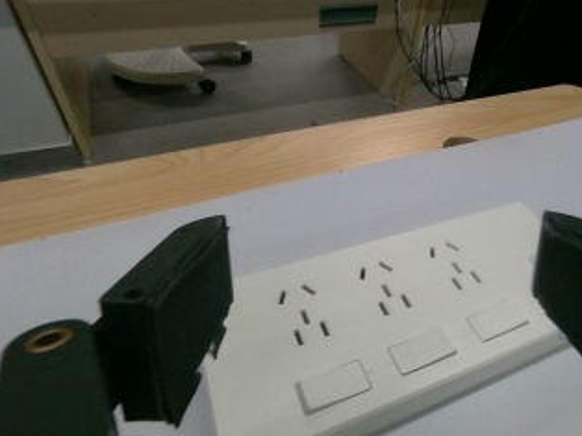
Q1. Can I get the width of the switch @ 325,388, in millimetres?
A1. ~13 millimetres

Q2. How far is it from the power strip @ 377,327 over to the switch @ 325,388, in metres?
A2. ~0.038 metres

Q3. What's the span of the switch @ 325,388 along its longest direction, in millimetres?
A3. ~28 millimetres

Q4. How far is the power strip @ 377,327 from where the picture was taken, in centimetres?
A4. ~19.0 centimetres

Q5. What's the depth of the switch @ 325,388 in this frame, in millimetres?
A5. ~166 millimetres

